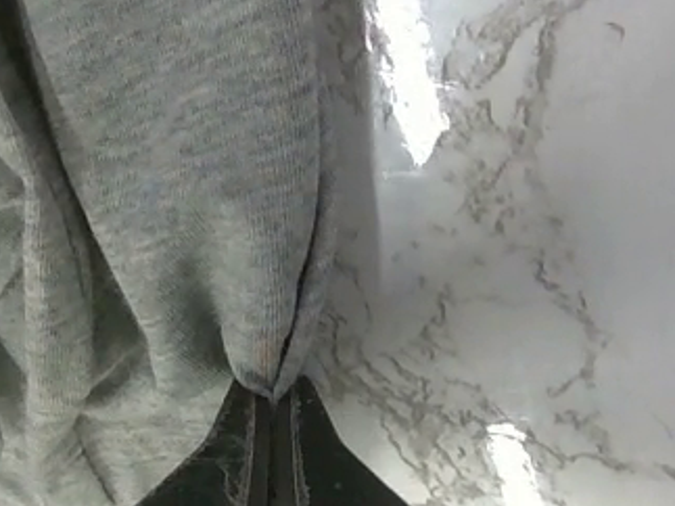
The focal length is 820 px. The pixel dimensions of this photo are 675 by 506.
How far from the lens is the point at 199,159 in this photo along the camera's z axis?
0.125m

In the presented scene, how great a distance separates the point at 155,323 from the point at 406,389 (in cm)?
4.5

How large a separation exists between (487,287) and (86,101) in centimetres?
6.9

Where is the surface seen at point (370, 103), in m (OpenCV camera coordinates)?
(0.005, -0.022, 0.121)

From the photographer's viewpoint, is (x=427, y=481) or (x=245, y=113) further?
(x=427, y=481)

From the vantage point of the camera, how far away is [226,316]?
13.5 centimetres

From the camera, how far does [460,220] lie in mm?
124

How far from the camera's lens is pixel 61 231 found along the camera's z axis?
5.45 inches

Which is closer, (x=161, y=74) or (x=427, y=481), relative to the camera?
(x=161, y=74)

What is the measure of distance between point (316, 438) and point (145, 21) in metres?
0.065

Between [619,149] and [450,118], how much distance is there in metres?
0.023

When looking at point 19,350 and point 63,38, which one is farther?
point 19,350

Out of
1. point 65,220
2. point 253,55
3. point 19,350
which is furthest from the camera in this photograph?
point 19,350

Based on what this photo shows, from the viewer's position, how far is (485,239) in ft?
0.407

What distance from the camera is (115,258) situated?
137mm

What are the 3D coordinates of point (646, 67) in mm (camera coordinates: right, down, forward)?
(38, -23, 104)

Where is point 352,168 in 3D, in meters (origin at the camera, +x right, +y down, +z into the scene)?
(0.002, -0.013, 0.127)

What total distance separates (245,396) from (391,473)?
41 millimetres

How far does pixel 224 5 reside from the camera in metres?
0.115

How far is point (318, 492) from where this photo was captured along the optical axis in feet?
0.292

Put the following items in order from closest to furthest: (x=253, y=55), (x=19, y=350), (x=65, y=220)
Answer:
(x=253, y=55) < (x=65, y=220) < (x=19, y=350)

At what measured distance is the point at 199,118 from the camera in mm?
123
